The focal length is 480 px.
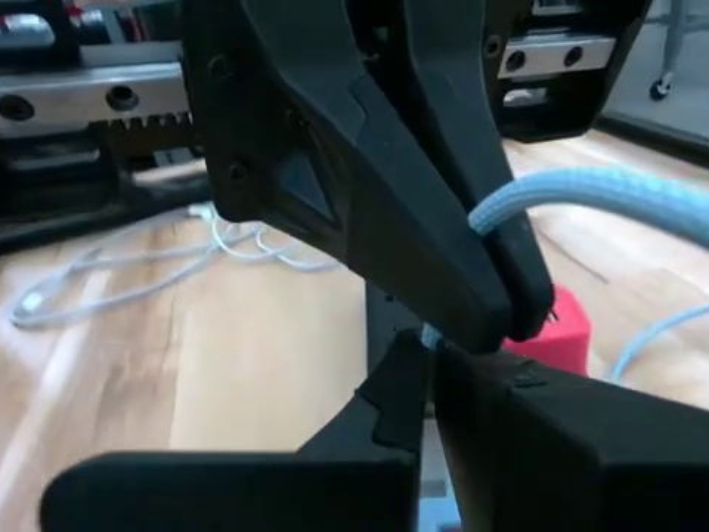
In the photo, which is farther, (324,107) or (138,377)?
(138,377)

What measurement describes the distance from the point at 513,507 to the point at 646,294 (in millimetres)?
345

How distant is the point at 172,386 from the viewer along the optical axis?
1.132 feet

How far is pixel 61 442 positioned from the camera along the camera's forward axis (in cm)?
31.7

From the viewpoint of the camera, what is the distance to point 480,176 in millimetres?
86

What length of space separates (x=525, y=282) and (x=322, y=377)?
26.1 centimetres

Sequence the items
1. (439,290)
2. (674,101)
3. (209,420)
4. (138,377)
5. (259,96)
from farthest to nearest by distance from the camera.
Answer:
1. (674,101)
2. (138,377)
3. (209,420)
4. (259,96)
5. (439,290)

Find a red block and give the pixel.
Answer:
(557, 333)

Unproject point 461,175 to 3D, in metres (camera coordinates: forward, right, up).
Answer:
(0.086, 0.020, 0.017)

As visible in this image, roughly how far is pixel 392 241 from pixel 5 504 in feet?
1.046

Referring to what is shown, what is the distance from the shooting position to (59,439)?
0.319 m

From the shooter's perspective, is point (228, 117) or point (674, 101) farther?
point (674, 101)

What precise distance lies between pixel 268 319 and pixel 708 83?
10.495 ft

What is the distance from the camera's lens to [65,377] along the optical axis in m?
0.367

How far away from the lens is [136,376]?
359mm

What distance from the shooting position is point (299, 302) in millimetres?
398

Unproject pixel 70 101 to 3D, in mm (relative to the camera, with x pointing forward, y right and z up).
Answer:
(112, -65, 38)

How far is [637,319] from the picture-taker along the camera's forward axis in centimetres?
32.4
